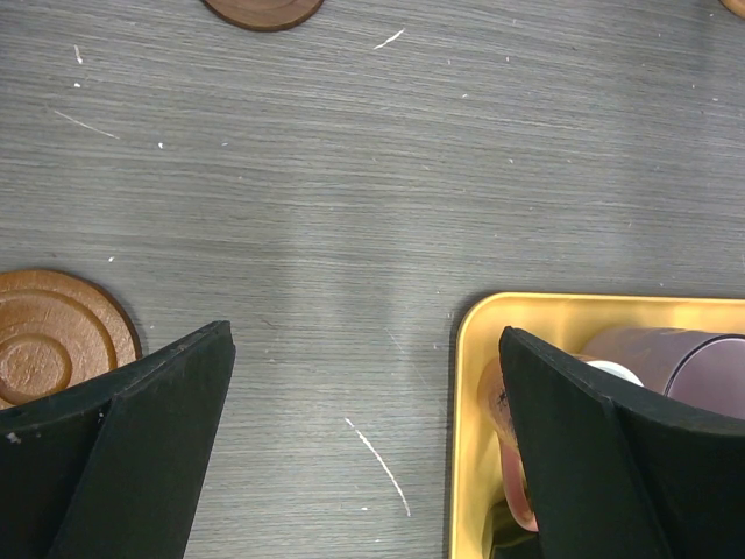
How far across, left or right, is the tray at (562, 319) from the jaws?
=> 133 mm to the right
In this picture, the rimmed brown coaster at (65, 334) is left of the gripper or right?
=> Left
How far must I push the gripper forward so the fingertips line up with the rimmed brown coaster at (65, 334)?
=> 54 mm
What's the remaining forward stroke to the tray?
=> 98 mm
